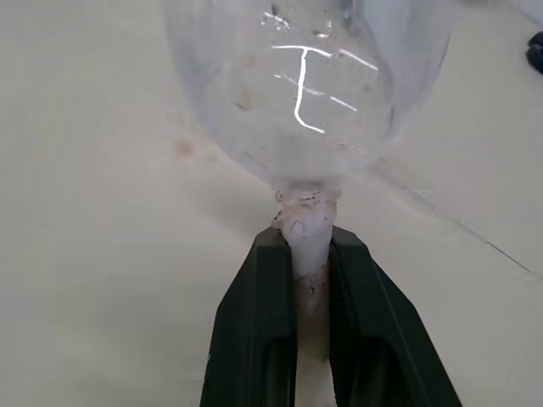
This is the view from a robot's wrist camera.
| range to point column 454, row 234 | 20.6 cm |
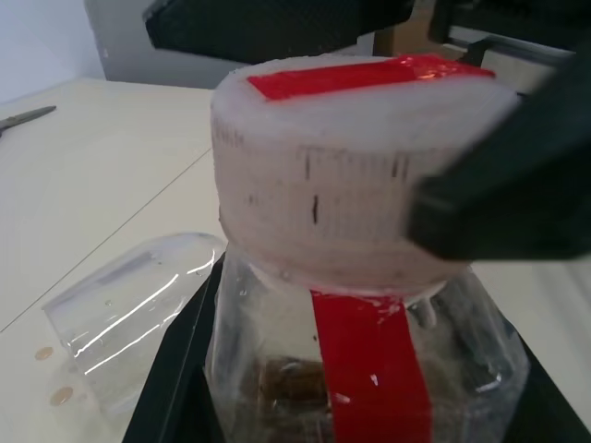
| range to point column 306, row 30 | 8.0 cm |
